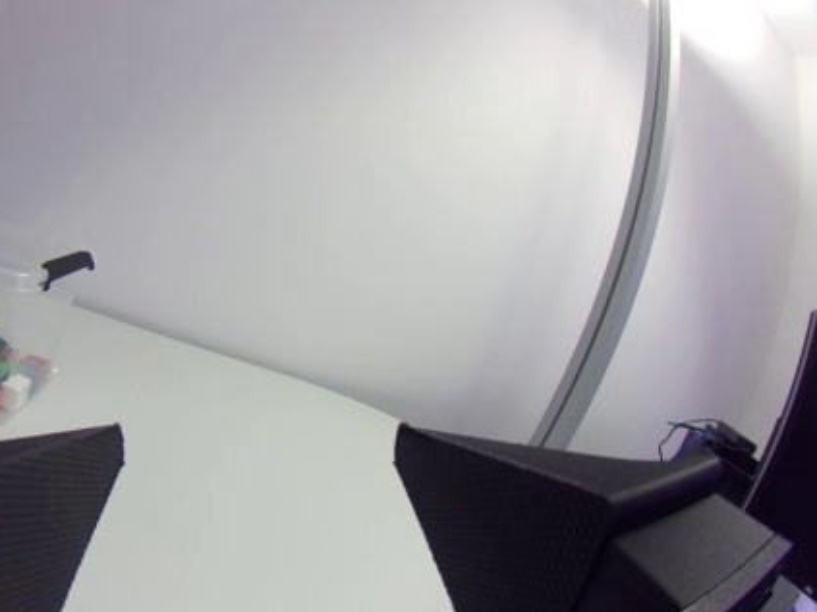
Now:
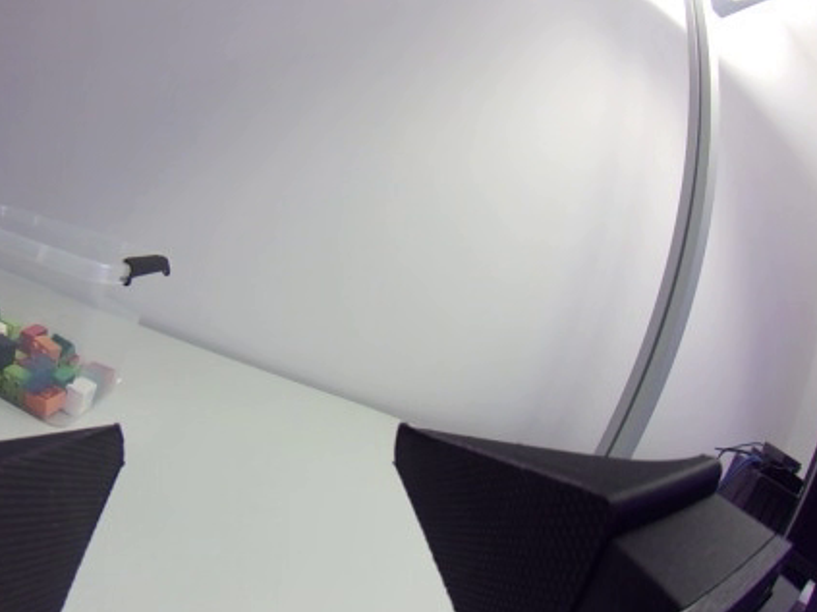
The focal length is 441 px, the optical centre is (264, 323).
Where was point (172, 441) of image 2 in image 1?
hidden
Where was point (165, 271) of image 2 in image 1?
[89, 266]
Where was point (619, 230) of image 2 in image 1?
[566, 205]
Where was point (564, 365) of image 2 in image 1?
[508, 339]
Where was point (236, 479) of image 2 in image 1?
[166, 466]
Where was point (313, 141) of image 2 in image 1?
[247, 119]
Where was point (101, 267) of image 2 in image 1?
[18, 276]
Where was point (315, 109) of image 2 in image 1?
[250, 85]
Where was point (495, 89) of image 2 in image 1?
[438, 63]
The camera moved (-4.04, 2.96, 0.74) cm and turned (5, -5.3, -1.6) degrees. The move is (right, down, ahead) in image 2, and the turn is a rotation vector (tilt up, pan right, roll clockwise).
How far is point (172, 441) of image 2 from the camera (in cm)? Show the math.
Match in image 1: hidden, so can't triangulate
Depth ≈ 46.7 cm
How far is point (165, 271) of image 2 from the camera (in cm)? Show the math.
Match in image 1: (89, 266)
Lens distortion: too large to triangulate
Depth ≈ 46.7 cm
